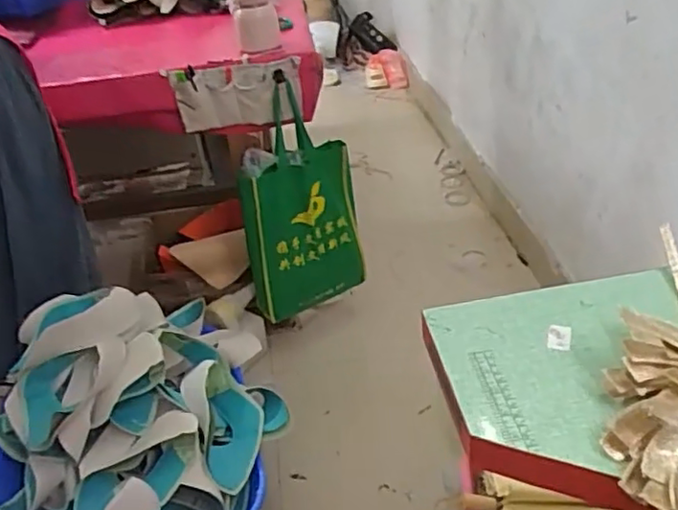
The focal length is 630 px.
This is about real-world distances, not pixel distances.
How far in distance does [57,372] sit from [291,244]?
1.933 ft

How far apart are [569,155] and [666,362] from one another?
1.167 metres

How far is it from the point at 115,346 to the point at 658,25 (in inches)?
45.26

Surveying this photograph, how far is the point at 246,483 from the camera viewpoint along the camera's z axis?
3.799 ft

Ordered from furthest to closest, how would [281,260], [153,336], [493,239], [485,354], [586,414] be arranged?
[493,239]
[281,260]
[153,336]
[485,354]
[586,414]

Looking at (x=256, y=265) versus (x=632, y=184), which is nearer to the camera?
(x=632, y=184)

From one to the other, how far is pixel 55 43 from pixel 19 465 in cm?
102.9

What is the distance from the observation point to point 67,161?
1.325 m

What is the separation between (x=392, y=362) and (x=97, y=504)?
74.0 centimetres

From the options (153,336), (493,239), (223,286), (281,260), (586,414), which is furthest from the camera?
(493,239)

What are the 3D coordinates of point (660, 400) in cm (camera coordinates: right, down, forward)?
(24.7, 11.1, 48.3)

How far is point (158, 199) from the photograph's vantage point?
2.280 metres

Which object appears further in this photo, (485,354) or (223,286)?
(223,286)

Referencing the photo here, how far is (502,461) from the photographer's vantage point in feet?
1.663

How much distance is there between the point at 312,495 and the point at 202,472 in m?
0.295

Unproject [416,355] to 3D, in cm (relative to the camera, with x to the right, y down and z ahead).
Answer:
(19.0, 24.7, 154.9)

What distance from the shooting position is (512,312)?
2.050 ft

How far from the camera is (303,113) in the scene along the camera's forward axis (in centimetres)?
141.3

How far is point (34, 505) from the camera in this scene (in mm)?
1209

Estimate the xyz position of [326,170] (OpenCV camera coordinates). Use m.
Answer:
(-0.031, -0.200, 1.486)

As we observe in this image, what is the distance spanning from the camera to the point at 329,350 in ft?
5.385

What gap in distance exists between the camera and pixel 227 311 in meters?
1.593

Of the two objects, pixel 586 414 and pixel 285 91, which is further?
pixel 285 91
